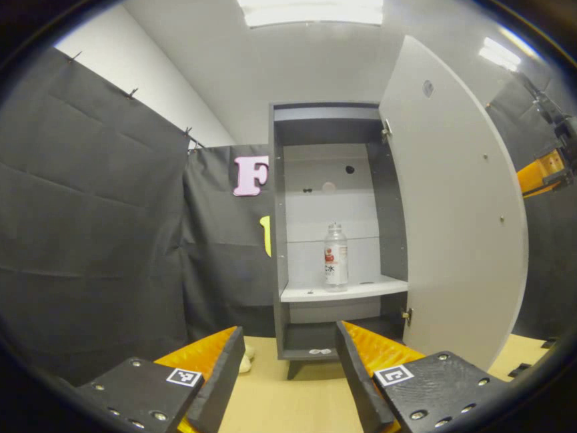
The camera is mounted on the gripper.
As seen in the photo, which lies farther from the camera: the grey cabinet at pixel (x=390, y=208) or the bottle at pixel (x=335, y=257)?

That would be the grey cabinet.

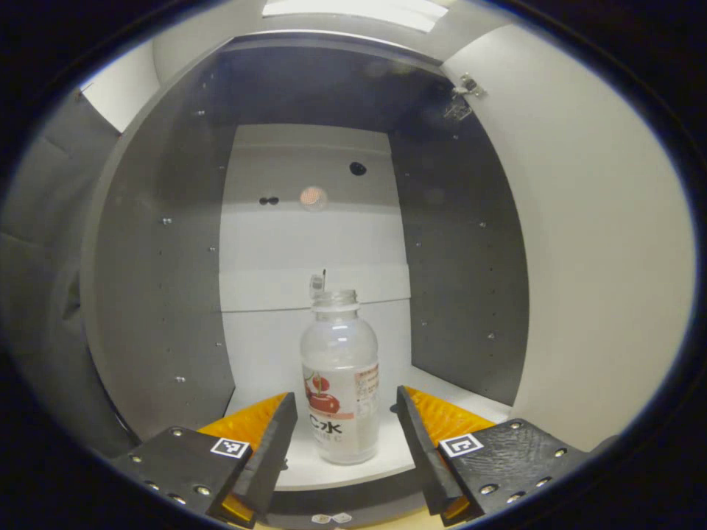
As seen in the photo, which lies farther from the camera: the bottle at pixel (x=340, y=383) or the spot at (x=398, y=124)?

That would be the spot at (x=398, y=124).

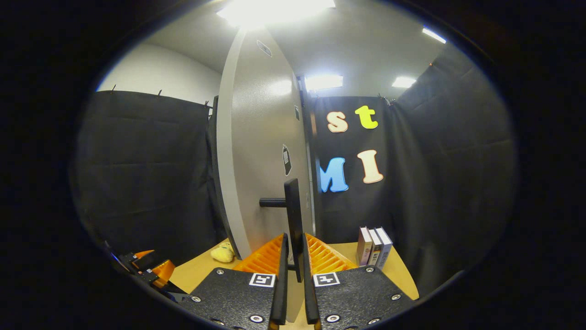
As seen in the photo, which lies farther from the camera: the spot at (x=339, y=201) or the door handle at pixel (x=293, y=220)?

That would be the spot at (x=339, y=201).

